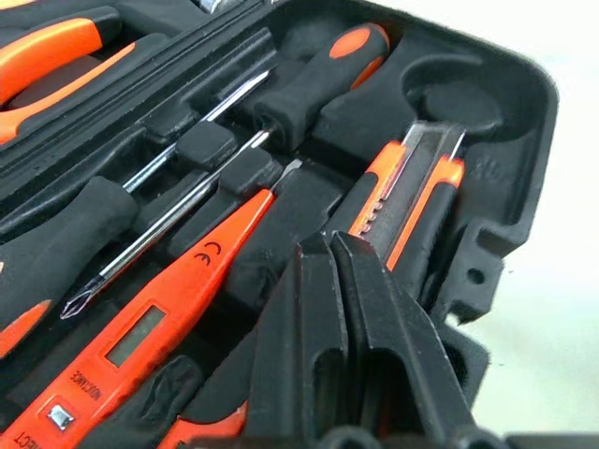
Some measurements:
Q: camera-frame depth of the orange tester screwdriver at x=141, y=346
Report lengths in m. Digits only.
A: 0.092
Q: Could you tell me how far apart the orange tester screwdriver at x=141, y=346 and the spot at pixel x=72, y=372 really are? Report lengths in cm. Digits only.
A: 1.6
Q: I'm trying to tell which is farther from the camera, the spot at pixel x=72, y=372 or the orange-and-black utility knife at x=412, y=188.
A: orange-and-black utility knife at x=412, y=188
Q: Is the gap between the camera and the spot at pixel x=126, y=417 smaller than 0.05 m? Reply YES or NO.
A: NO
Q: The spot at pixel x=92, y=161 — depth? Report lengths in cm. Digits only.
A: 12.9
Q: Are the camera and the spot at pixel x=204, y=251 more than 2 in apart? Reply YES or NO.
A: YES
